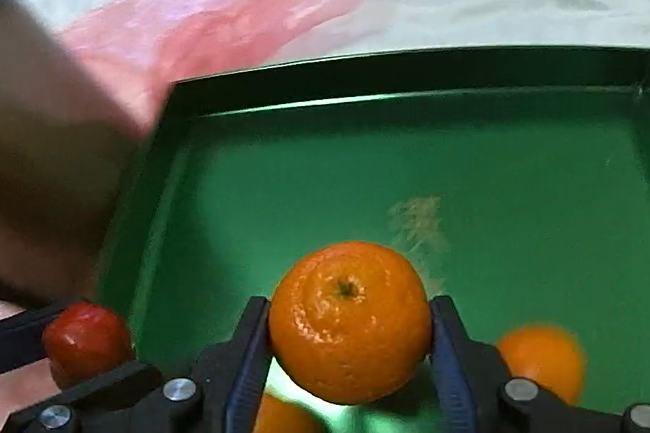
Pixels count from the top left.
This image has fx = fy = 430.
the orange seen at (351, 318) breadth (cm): 4.1
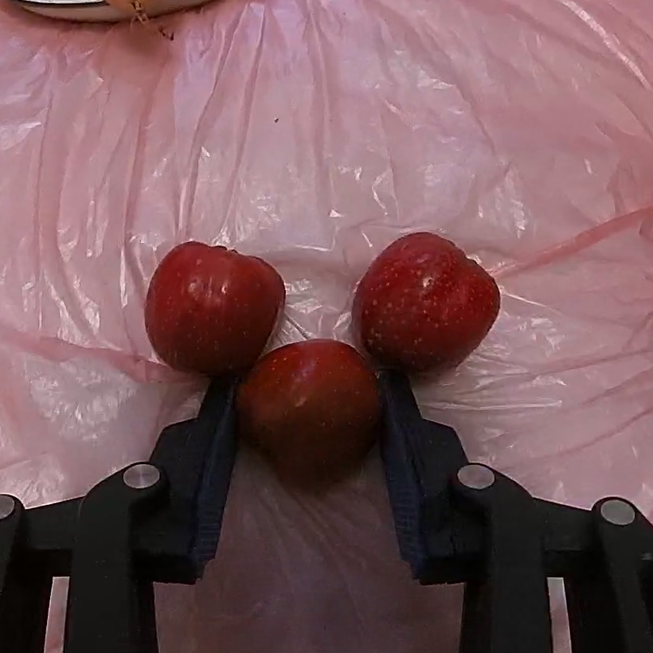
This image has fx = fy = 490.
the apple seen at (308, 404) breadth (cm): 3.1
